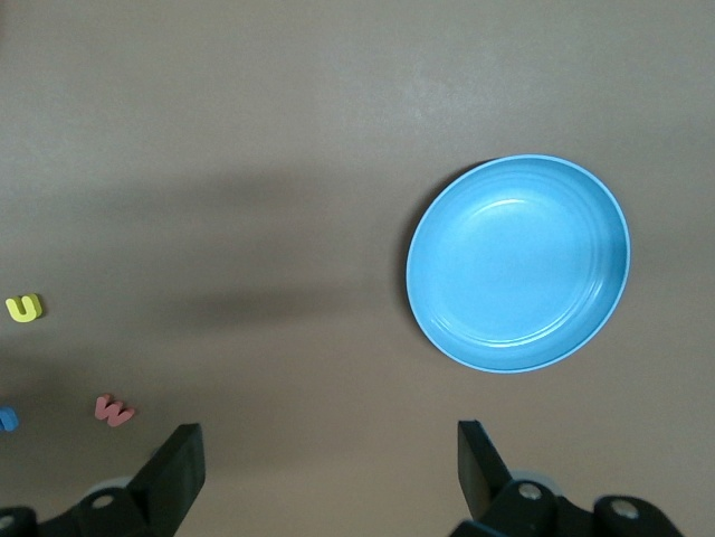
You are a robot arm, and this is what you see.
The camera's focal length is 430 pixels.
To tap the yellow-green u-shaped letter at (26, 308) on the edge nearest to the gripper, which edge should the gripper aim for, right or left as seen by the camera? Answer: Right.
If you slide a sheet of paper down over the printed photo from its top edge, which of the pink zigzag letter at (105, 411) or the yellow-green u-shaped letter at (26, 308) gets hidden first? Answer: The yellow-green u-shaped letter.
If the picture were mirrored top-to-bottom, would the yellow-green u-shaped letter at (26, 308) then sit nearer the bottom edge than the pink zigzag letter at (105, 411)? Answer: Yes.
Which half of the picture (right or left) would you mask so that the blue plate at (520, 254) disappears? Answer: Right.
